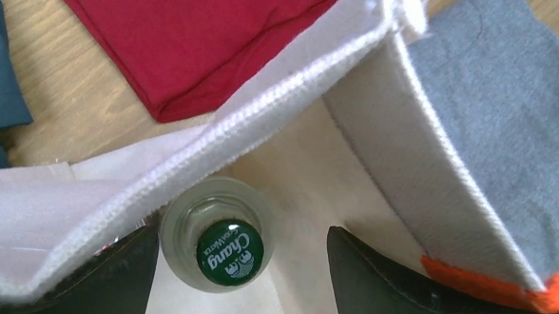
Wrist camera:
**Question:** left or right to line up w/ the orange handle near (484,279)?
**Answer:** right

